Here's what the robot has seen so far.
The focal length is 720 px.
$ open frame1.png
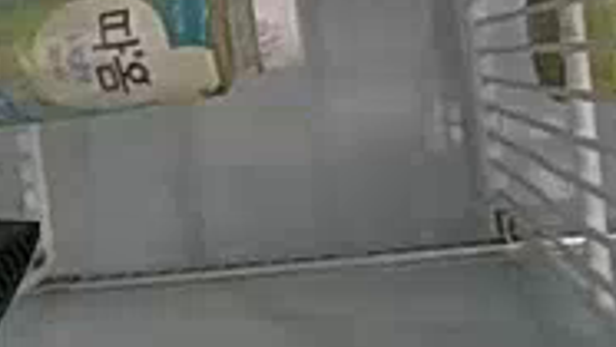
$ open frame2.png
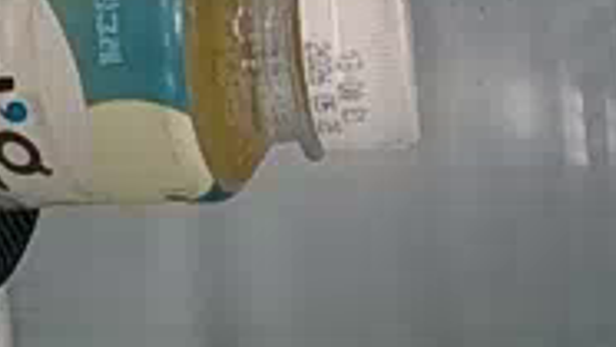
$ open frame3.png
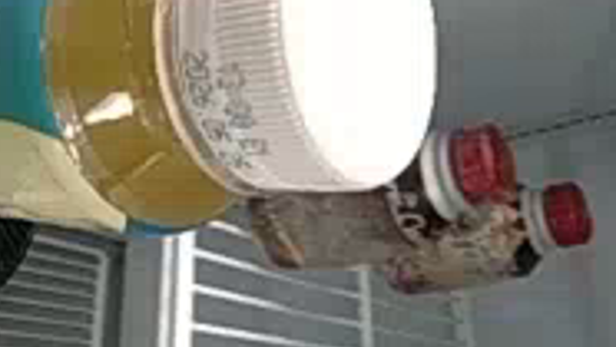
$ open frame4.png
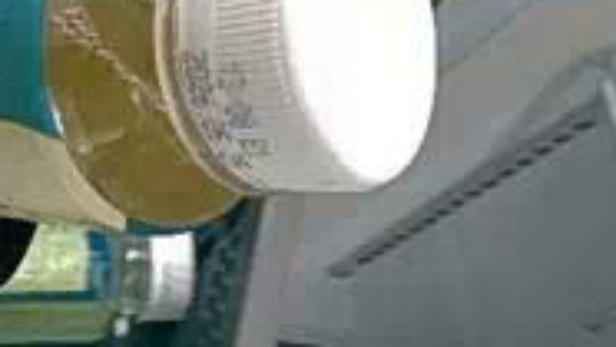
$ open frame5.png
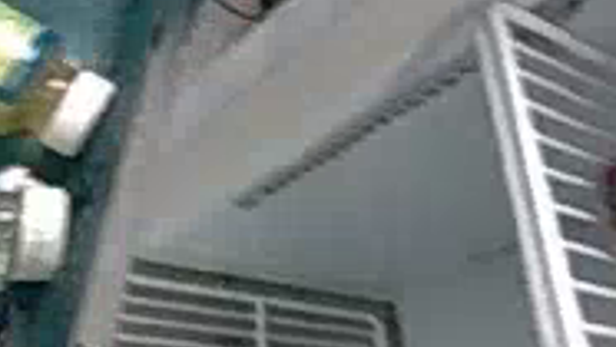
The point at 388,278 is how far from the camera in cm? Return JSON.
{"result_cm": 79.8}

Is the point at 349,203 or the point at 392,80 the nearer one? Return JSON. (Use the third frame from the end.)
{"result": "point at 392,80"}

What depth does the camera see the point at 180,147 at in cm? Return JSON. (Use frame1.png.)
{"result_cm": 46.0}

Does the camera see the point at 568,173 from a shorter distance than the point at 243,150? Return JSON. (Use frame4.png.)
{"result": false}

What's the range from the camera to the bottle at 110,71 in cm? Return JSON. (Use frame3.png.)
{"result_cm": 9.3}

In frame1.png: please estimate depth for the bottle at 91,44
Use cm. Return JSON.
{"result_cm": 27.2}

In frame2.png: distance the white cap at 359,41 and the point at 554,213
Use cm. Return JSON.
{"result_cm": 19.4}

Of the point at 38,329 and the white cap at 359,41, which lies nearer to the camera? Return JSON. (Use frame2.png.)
{"result": "white cap at 359,41"}

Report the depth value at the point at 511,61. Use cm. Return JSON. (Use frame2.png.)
{"result_cm": 27.3}

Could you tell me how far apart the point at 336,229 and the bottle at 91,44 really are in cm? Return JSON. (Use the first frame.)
{"result_cm": 23.2}

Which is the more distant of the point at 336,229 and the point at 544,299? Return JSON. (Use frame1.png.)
{"result": "point at 336,229"}

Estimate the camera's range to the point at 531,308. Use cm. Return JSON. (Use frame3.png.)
{"result_cm": 59.6}

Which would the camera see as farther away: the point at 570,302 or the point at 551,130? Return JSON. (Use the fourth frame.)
{"result": "point at 570,302"}

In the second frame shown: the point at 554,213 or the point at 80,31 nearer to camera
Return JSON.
{"result": "point at 80,31"}

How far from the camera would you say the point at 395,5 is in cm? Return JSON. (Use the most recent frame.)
{"result_cm": 36.6}

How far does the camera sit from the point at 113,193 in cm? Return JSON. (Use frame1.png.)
{"result_cm": 46.3}

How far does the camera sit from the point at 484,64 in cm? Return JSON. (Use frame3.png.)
{"result_cm": 48.6}

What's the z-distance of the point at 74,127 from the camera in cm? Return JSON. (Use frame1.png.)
{"result_cm": 45.8}

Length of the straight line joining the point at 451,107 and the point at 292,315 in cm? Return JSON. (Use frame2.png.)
{"result_cm": 10.6}

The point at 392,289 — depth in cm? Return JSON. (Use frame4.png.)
{"result_cm": 60.1}

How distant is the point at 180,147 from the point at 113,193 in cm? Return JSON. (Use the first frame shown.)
{"result_cm": 5.2}

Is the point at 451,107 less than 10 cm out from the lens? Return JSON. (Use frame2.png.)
{"result": false}

